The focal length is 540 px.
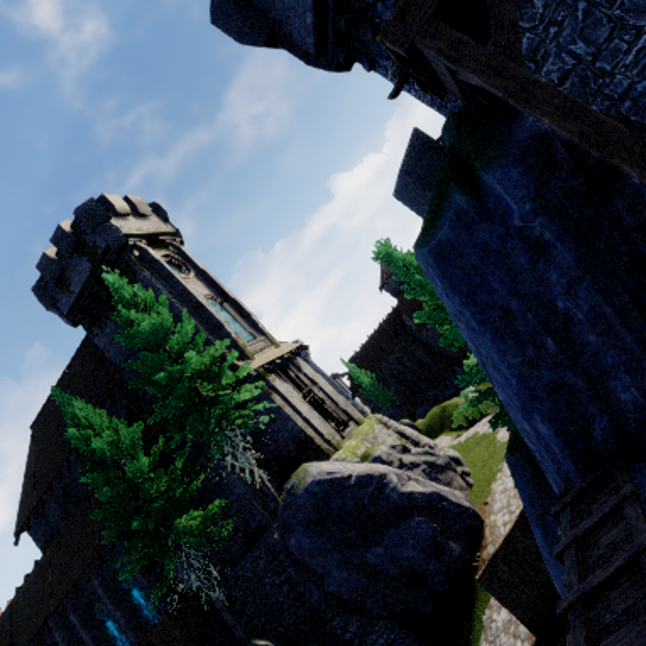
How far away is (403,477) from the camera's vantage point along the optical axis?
23505mm

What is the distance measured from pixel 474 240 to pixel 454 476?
2087 centimetres

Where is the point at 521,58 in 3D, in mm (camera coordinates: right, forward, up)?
(2034, 5682, 2776)

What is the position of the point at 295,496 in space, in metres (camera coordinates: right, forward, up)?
(-1.30, 22.52, -6.62)

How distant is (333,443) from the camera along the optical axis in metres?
28.5

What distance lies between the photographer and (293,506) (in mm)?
22414

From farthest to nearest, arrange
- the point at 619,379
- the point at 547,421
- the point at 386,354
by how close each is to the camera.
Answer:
1. the point at 386,354
2. the point at 547,421
3. the point at 619,379

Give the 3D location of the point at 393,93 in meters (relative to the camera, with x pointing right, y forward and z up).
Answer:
(1.00, 7.72, 3.35)

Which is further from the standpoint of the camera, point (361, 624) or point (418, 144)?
point (361, 624)

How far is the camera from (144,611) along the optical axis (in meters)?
29.8

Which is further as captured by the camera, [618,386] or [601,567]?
[618,386]

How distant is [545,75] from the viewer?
8851 mm

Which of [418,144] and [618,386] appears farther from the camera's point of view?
[418,144]

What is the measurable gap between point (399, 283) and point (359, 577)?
160 feet

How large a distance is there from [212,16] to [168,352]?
15321 millimetres

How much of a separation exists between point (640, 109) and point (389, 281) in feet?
199

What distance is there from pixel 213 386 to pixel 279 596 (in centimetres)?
959

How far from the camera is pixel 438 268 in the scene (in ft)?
28.3

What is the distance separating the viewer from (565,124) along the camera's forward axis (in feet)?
18.6

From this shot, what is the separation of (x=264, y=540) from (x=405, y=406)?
43.0m

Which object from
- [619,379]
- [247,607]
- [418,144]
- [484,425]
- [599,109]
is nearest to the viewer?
[619,379]

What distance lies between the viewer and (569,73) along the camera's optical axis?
8546 mm

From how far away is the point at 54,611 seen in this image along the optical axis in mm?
32315
